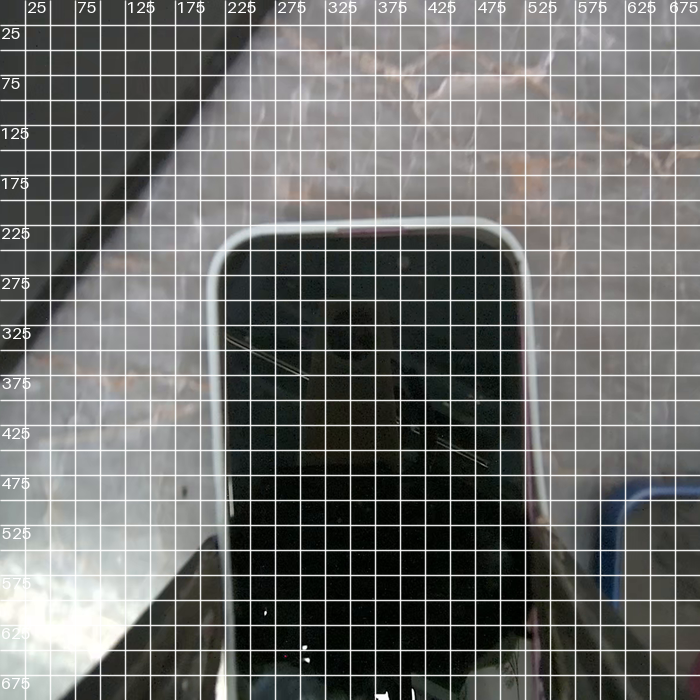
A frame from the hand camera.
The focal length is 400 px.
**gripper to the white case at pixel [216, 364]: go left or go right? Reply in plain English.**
In the photo, the white case at pixel [216, 364] is found to the left of the gripper.

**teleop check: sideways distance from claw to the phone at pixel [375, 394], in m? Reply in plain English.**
Seen from the wrist camera, the phone at pixel [375, 394] is offset from the fingertips by 0.001 m to the right.

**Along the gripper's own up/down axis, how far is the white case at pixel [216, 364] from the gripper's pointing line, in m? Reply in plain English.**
For the arm to point straight at the white case at pixel [216, 364], its up/down shift in the gripper's own frame is 0.040 m up.

